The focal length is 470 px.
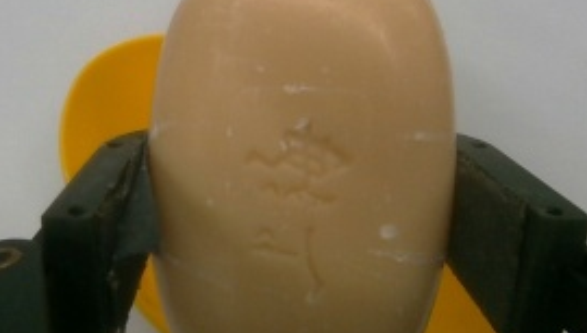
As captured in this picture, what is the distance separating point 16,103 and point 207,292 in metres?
0.14

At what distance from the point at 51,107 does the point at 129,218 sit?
0.12m

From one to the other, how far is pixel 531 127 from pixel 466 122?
0.084ft

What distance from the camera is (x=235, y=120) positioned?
71 millimetres

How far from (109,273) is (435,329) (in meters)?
0.09

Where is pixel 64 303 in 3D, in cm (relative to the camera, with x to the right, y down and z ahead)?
(-3.2, 1.9, 6.4)

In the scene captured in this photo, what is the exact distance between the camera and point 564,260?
7.1cm

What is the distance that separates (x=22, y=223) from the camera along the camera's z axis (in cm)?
16.5

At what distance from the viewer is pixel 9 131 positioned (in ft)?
0.56

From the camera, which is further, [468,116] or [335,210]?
[468,116]

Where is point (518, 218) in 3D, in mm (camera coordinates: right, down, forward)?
(33, 7, 73)

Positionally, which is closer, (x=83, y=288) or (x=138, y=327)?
(x=83, y=288)

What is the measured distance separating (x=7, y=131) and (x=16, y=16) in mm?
51

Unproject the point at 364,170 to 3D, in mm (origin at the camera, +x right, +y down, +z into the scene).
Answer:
(11, 1, 74)

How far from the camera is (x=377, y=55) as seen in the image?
0.236ft

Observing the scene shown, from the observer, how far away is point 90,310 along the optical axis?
0.06 m

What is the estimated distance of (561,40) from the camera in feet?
0.67

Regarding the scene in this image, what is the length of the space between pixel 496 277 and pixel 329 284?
0.03 m

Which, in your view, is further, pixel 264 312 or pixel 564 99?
pixel 564 99

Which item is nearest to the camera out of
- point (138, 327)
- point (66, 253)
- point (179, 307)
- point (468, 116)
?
point (66, 253)

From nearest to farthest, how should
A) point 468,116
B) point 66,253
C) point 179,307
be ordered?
1. point 66,253
2. point 179,307
3. point 468,116

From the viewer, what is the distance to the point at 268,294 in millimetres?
77

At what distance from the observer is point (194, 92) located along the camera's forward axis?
0.07 meters
